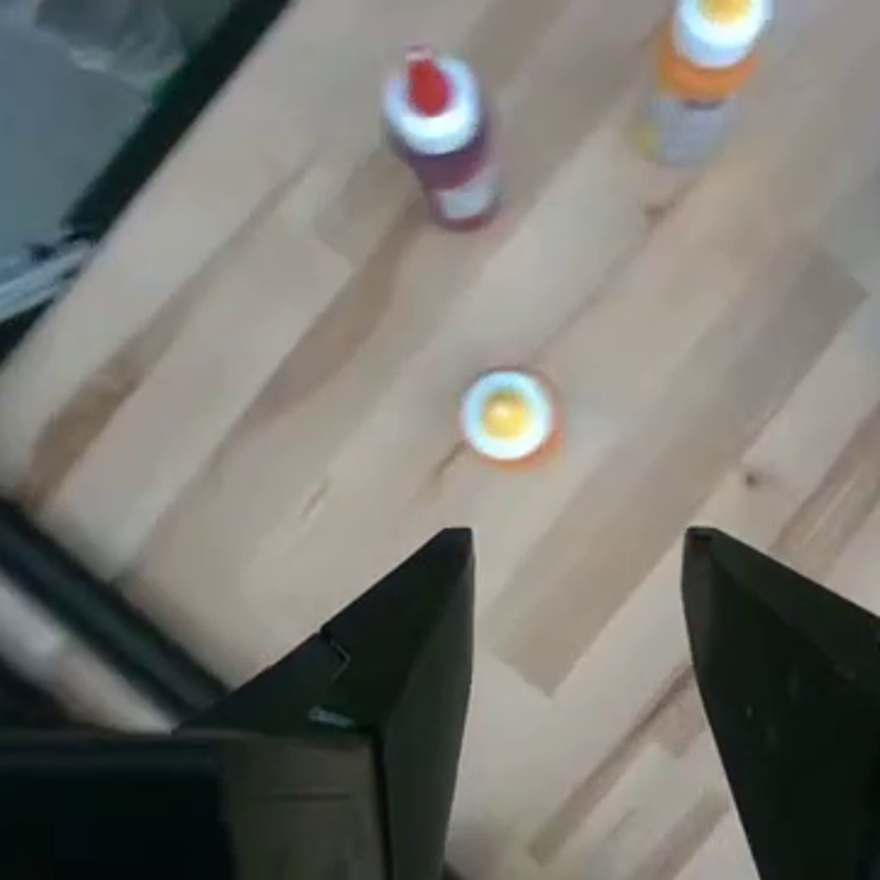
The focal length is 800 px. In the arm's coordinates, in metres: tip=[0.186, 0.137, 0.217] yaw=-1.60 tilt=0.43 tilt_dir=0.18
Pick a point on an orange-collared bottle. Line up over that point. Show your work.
Orange-collared bottle: at (705, 57)
Where the gripper would land: (594, 517)
Gap right in the picture ≈ 0.035 m
Gap up in the picture ≈ 0.148 m
Picture right, in the arm's axes = (cos(yaw), sin(yaw)) = (cos(-1.60), sin(-1.60)) = (-0.029, -1.000)
Picture up, in the arm's axes = (-sin(yaw), cos(yaw)) = (1.000, -0.029)
Move = gap right × picture right + gap up × picture up = 0.035 × (-0.029, -1.000) + 0.148 × (1.000, -0.029) = (0.147, -0.039) m
Target = tip + move = (0.186, 0.137) + (0.147, -0.039) = (0.333, 0.098) m
Distance to move = √(0.147² + (-0.039)²) = 0.152 m
Already lined up (within 0.02 m)? 0.152 ≥ 0.02, so no
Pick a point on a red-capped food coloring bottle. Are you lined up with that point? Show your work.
Red-capped food coloring bottle: at (433, 101)
Where the gripper would land: (594, 517)
Gap right in the picture ≈ -0.049 m
Gap up in the picture ≈ 0.129 m
Picture right, in the arm's axes = (cos(yaw), sin(yaw)) = (cos(-1.60), sin(-1.60)) = (-0.029, -1.000)
Picture up, in the arm's axes = (-sin(yaw), cos(yaw)) = (1.000, -0.029)
Move = gap right × picture right + gap up × picture up = -0.049 × (-0.029, -1.000) + 0.129 × (1.000, -0.029) = (0.130, 0.045) m
Target = tip + move = (0.186, 0.137) + (0.130, 0.045) = (0.316, 0.182) m
Distance to move = √(0.130² + 0.045²) = 0.138 m
Lined up (within 0.02 m)? 0.138 ≥ 0.02, so no
